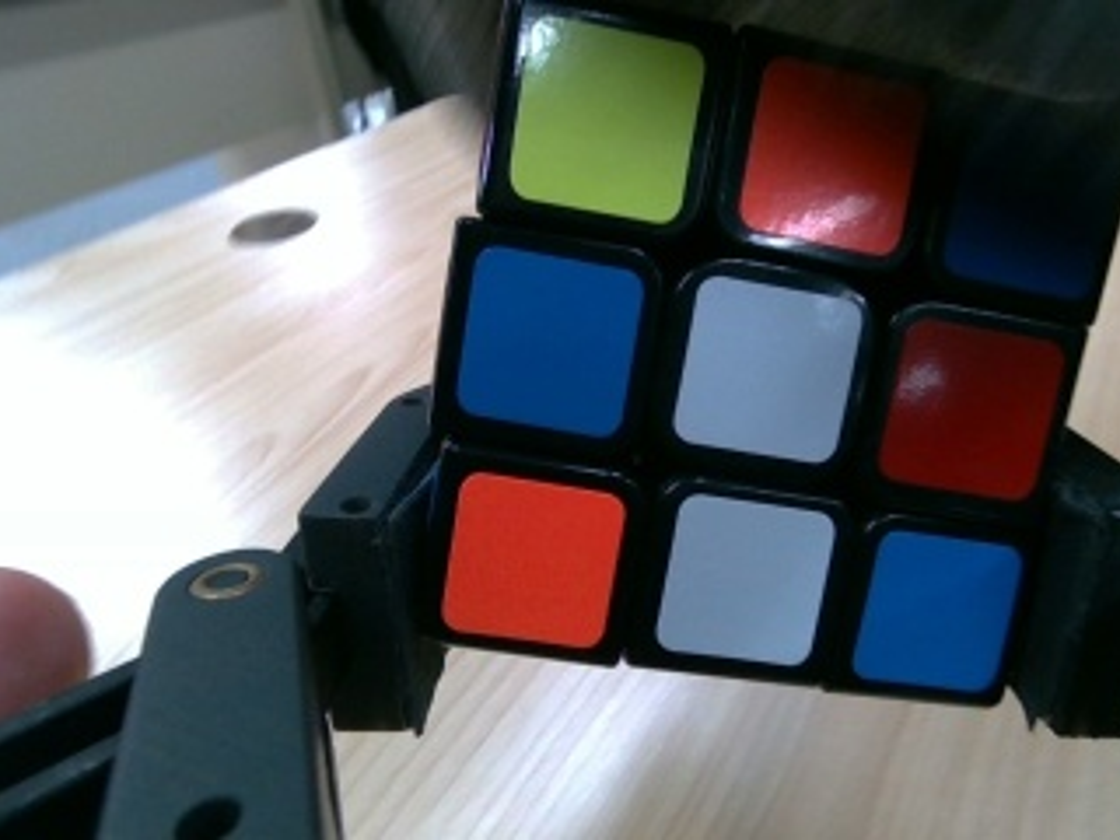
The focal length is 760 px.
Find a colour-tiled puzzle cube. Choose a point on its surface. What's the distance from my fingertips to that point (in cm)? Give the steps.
Where the fingertips would meet: pixel (686, 470), depth ≈ 11.4 cm
Colour-tiled puzzle cube: pixel (778, 264), depth ≈ 7.5 cm
Forward = object depth − fingertip depth = 7.5 − 11.4 = -3.9 cm
Right of the fingertips ≈ 0.6 cm
Down from the fingertips ≈ -2.3 cm
Total distance = √(forward² + right² + down²) = √((-3.9)² + 0.6² + (-2.3)²) = 4.6 cm
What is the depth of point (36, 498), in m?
0.26
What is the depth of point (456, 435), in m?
0.08
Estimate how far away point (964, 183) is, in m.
0.07
